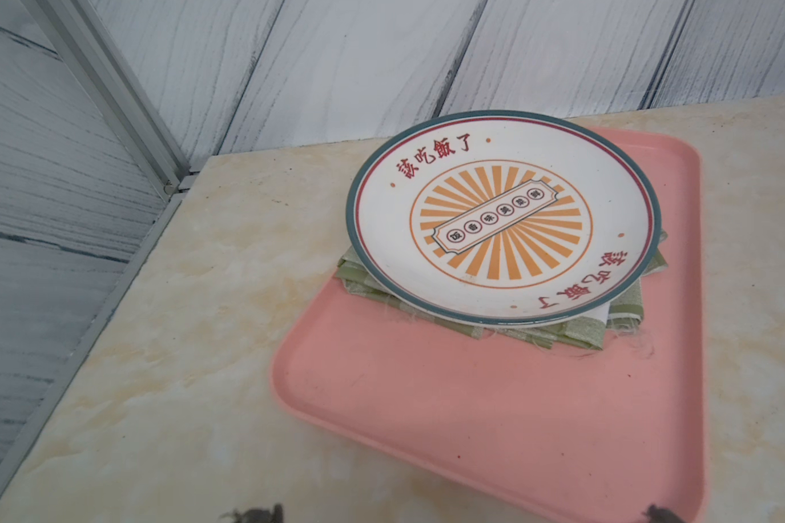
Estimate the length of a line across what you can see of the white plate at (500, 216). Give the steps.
Actual size ≈ 19.1 cm
Edge pixels: (347, 218), (659, 218)
Size in the image = 659 − 347 = 312 px
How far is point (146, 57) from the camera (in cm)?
34.0
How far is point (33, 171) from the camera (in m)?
0.292
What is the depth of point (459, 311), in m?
0.206
